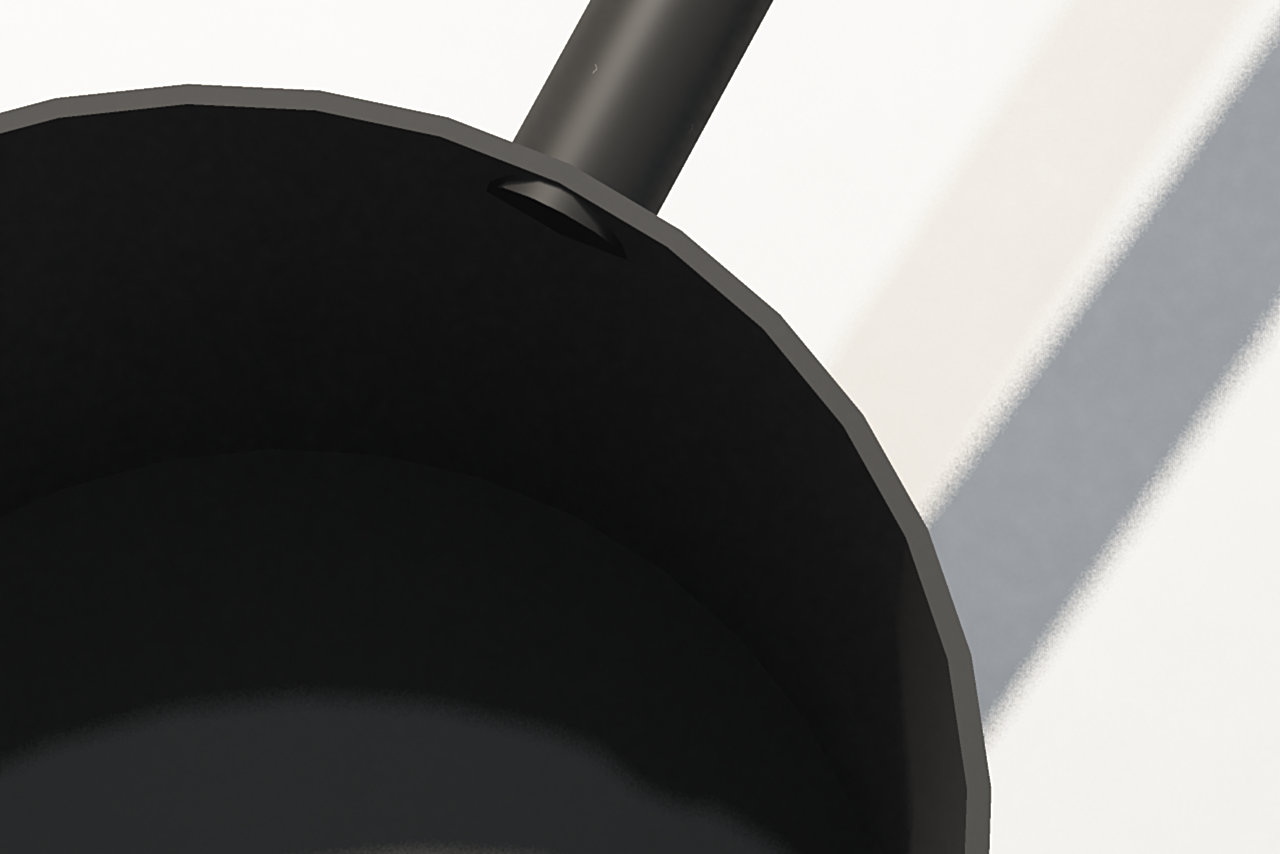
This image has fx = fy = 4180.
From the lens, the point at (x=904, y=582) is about 20.9 inches away.
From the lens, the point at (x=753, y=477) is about 22.7 inches away.
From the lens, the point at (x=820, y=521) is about 22.1 inches away.
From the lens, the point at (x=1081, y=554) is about 25.4 inches away.
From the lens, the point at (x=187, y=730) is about 24.8 inches away.
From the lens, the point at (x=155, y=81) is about 26.7 inches away.
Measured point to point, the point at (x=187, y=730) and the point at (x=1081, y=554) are 5.5 inches apart.
